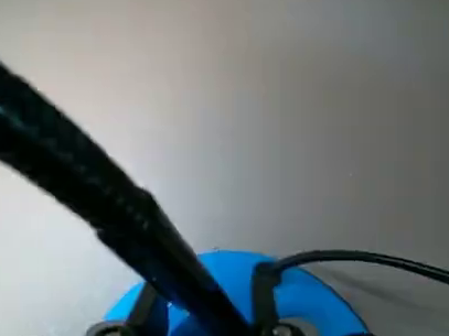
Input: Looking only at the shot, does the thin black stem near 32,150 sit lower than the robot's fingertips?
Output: No.
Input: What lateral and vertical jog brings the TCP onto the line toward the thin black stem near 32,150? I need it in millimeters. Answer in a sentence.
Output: Move 17 mm to the left and 65 mm up to align with the thin black stem near 32,150.
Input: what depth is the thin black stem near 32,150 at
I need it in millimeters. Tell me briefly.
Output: 54 mm from the camera.
